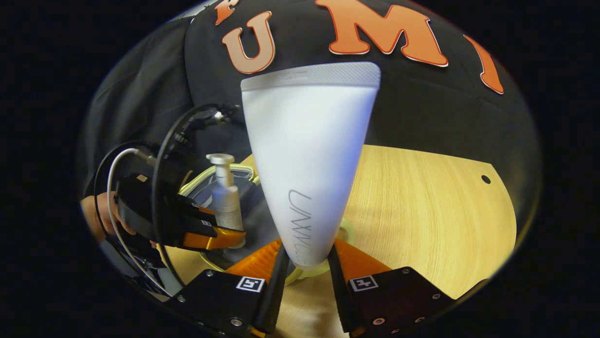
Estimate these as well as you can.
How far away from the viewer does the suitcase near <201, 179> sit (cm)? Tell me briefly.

Looks like 44.9 cm.

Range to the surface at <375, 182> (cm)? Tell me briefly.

Around 41.1 cm.

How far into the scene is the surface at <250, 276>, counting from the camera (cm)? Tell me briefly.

7.3 cm or so.

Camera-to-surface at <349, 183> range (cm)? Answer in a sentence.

It's about 6.4 cm away.

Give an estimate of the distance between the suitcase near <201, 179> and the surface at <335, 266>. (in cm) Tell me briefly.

Close to 50.8 cm.

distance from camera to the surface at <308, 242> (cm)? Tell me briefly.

8.7 cm or so.

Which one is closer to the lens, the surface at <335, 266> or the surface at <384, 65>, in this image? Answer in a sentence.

The surface at <335, 266> is closer.

